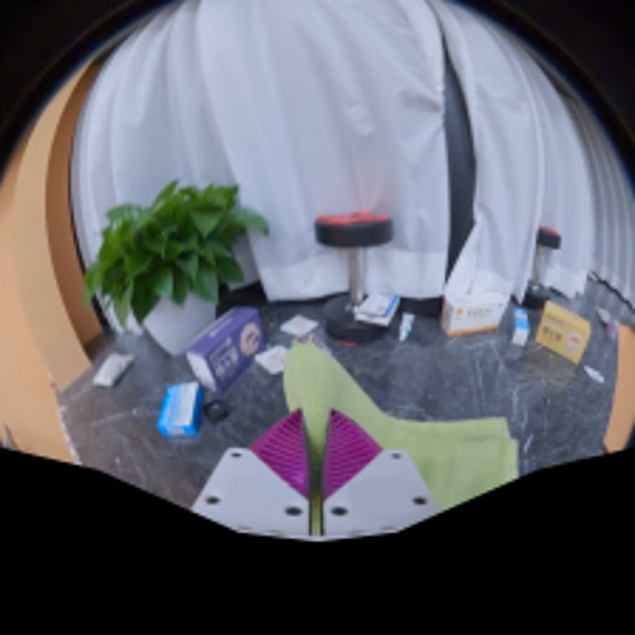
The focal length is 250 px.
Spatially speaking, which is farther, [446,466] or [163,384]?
[163,384]

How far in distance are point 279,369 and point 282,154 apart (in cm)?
44.9

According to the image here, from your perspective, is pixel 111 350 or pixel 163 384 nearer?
pixel 163 384

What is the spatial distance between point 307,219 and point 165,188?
33.0 cm

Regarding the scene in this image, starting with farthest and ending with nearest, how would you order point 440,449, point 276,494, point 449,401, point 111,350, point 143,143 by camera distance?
1. point 111,350
2. point 143,143
3. point 449,401
4. point 440,449
5. point 276,494

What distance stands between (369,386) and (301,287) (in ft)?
1.078

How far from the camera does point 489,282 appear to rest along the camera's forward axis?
20.64 inches

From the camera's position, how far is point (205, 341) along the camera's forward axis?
0.430 meters

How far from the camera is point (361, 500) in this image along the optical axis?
68 mm

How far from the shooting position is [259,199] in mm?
488

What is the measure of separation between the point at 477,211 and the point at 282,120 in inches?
19.02

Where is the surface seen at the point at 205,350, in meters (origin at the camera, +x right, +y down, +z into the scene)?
(-0.199, 0.059, 0.407)

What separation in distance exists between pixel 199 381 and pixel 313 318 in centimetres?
32.4

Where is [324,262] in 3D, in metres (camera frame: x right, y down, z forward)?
(0.017, -0.138, 0.622)

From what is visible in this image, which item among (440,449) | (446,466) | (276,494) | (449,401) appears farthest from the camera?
(449,401)

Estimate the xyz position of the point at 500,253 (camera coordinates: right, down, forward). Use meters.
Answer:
(0.449, -0.155, 0.472)

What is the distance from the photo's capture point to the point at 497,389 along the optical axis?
0.360 meters

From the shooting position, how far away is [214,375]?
16.47 inches

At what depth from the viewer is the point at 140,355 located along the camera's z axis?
56.0 centimetres

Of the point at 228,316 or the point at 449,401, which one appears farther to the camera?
the point at 228,316

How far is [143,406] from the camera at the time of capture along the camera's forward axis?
399 millimetres

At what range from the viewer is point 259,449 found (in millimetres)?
100

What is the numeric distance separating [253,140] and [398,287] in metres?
0.471
